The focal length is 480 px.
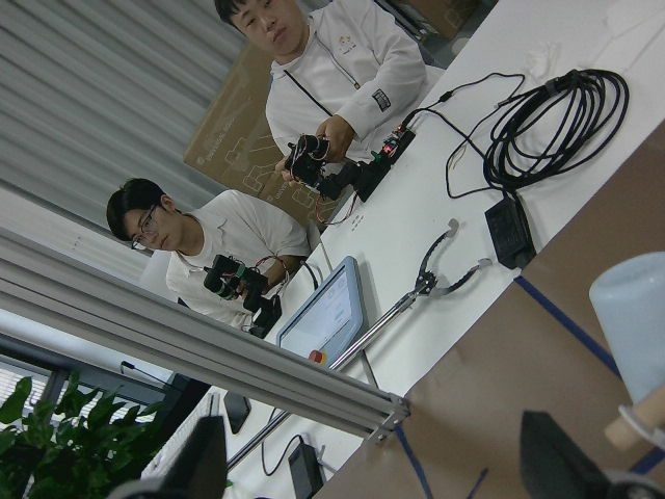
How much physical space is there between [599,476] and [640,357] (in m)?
0.198

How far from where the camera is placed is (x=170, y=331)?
47.4 centimetres

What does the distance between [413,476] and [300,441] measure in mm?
364

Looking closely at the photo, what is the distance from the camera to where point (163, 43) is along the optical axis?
296.3 cm

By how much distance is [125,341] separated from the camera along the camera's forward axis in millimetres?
466

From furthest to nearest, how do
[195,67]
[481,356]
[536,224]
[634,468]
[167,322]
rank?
1. [195,67]
2. [536,224]
3. [481,356]
4. [167,322]
5. [634,468]

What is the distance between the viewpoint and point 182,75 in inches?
120.02

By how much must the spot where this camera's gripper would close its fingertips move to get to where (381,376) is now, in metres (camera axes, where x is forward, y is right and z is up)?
(0.641, 0.066, -0.153)

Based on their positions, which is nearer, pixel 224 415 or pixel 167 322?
pixel 167 322

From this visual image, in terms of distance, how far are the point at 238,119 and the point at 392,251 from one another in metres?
2.099

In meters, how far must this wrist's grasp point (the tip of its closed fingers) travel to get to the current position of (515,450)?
0.375

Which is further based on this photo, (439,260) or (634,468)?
(439,260)

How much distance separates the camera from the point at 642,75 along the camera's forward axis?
0.646 m

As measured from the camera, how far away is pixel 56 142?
120.52 inches

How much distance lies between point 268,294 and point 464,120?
67.6 cm

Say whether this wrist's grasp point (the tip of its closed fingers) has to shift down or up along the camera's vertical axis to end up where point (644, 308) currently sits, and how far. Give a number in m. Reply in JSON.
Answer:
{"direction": "up", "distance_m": 0.025}

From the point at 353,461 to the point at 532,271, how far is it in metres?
0.339

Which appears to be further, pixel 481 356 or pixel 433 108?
pixel 433 108

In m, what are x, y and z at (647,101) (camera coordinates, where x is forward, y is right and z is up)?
(0.621, 0.405, 0.192)

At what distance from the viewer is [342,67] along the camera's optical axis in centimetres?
137.5

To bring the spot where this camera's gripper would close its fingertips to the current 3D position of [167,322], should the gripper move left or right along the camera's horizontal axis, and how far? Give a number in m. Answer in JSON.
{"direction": "left", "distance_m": 0.172}

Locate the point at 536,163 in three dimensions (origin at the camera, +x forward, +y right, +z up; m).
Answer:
(0.714, 0.298, 0.127)

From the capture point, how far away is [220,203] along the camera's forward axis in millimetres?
1558

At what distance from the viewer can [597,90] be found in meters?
0.688

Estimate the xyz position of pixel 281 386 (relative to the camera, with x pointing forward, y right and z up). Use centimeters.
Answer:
(53.1, -5.9, -15.0)

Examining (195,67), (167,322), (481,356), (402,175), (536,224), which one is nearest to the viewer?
(167,322)

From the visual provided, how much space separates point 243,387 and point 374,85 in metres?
0.968
